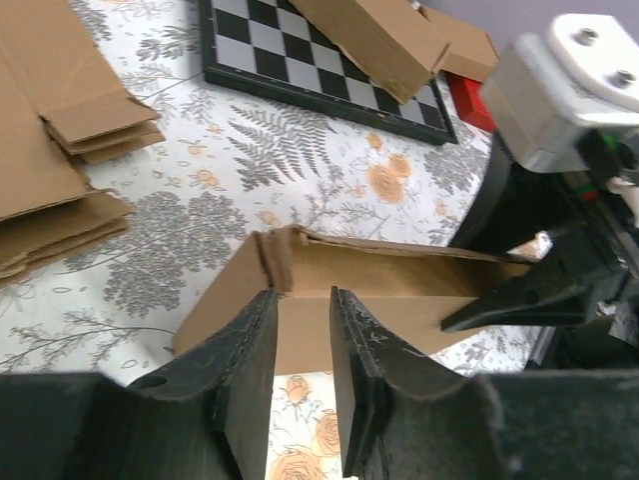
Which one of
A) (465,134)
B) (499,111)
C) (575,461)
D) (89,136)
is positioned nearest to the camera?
(575,461)

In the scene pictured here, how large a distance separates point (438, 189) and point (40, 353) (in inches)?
16.20

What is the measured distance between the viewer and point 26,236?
0.658 ft

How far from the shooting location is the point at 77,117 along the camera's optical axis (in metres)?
0.256

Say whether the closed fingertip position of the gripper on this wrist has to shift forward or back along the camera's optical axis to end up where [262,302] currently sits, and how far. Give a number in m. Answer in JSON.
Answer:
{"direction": "back", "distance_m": 0.024}

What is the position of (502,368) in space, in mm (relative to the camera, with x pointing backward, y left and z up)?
(-420, -179, -126)

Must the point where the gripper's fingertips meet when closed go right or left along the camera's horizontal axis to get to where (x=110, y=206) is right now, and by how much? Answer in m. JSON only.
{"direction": "left", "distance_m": 0.111}

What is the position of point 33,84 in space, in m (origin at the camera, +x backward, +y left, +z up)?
(-0.270, 0.184, 0.100)

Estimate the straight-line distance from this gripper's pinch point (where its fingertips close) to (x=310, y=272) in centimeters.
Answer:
3.3

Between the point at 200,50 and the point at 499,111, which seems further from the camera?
the point at 200,50

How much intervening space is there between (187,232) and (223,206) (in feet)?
0.128

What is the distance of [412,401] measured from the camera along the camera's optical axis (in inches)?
1.59

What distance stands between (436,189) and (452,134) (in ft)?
0.261

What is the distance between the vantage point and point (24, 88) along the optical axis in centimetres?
26.6

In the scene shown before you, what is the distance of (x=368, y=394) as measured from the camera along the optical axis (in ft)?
0.220

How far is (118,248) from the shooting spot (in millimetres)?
277

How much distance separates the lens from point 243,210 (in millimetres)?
342

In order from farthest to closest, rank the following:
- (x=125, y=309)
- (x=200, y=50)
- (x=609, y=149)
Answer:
(x=200, y=50) > (x=125, y=309) > (x=609, y=149)

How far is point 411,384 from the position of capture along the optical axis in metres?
0.070

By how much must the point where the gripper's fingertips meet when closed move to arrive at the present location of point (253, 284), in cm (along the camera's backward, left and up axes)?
(-3.3, 2.3, 0.1)

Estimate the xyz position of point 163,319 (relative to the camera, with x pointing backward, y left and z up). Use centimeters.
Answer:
(-27.2, 10.0, -5.1)

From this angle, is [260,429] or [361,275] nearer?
[260,429]

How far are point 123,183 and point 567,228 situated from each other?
0.273 m

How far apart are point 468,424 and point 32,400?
0.034 meters

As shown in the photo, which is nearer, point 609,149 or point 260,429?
point 260,429

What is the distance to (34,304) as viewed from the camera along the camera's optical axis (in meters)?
0.238
